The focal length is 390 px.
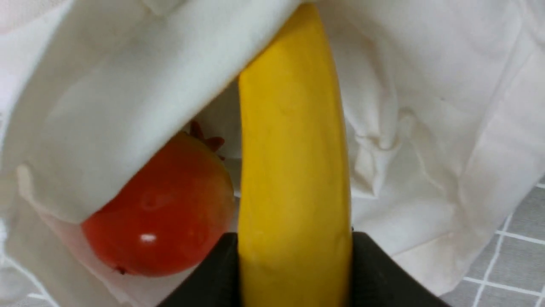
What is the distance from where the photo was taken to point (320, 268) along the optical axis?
0.085 meters

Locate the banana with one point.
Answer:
[293,150]

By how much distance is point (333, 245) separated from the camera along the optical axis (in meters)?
0.087

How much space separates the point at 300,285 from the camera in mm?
84

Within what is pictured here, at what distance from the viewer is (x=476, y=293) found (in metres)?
0.282

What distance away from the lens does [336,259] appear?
0.088 meters

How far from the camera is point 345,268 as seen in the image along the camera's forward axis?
0.092 meters

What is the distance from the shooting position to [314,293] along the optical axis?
0.085 m
